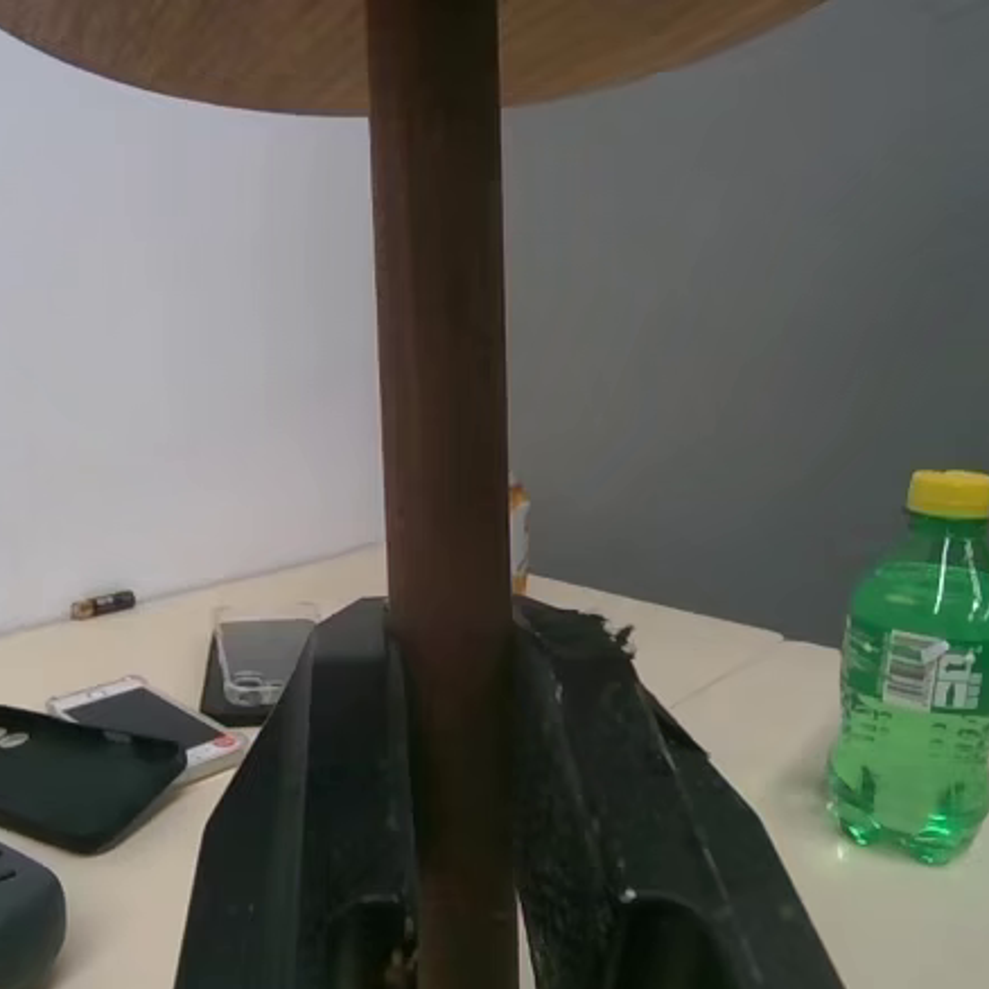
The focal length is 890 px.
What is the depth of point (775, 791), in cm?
42.8
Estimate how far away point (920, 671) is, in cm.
34.9
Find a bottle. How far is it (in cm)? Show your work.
Position in the image: (933, 631)
Edges: (894, 846), (963, 473)
Span in pixels = √((963 - 894)² + (846 - 473)²) = 379 px
True span ≈ 15.9 cm
Depth = focal length · true span / span in pixels = 890 · 15.9 / 379 = 37.3 cm
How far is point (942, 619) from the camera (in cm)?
34.5
